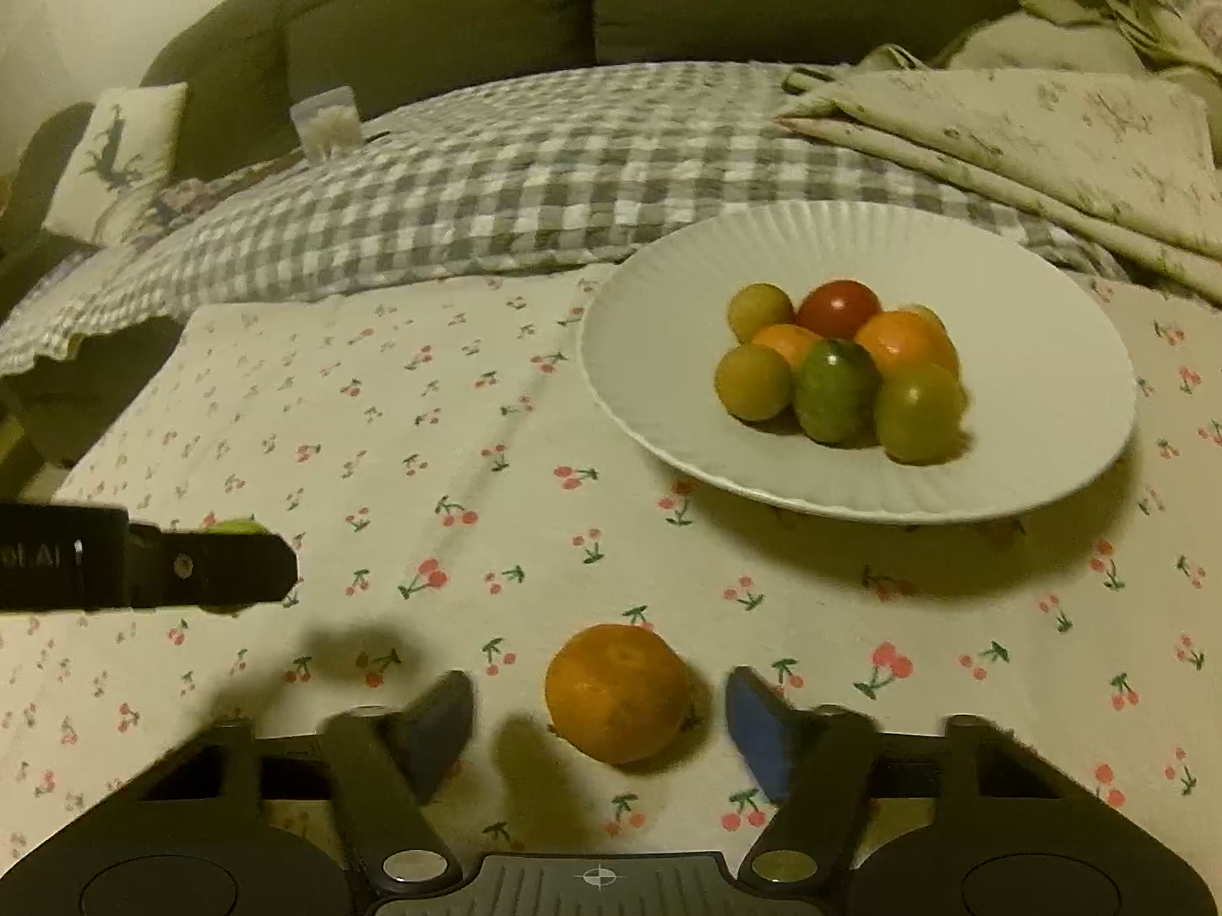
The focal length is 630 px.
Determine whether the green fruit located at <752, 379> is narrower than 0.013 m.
No
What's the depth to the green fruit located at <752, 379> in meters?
~0.199 m
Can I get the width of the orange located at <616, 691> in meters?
~0.036 m
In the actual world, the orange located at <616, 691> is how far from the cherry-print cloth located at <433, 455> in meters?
~0.153 m
